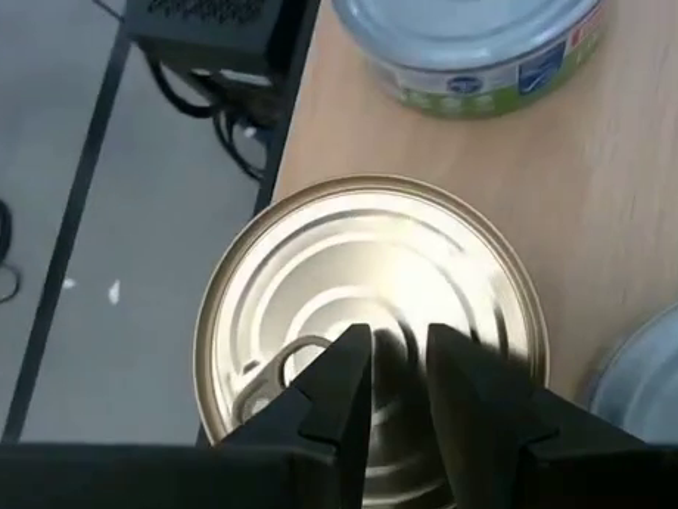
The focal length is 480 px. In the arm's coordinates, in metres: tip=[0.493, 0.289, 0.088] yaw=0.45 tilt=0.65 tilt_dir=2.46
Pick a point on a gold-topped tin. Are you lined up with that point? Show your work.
Gold-topped tin: at (372, 303)
Where the gripper would land if lowered vertically: (398, 353)
Gap right in the picture ≈ -0.006 m
Gap up in the picture ≈ 0.012 m
Picture right, in the arm's axes = (cos(yaw), sin(yaw)) = (cos(0.45), sin(0.45)) = (0.900, 0.435)
Picture up, in the arm's axes = (-sin(yaw), cos(yaw)) = (-0.435, 0.900)
Move = gap right * picture right + gap up * picture up = -0.006 * (0.900, 0.435) + 0.012 * (-0.435, 0.900) = (-0.011, 0.008) m
Goal = tip + move = (0.493, 0.289) + (-0.011, 0.008) = (0.482, 0.297) m
Distance to move = sqrt((-0.011)^2 + 0.008^2) = 0.014 m
Lined up (within 0.02 m)? 0.014 < 0.02, so yes
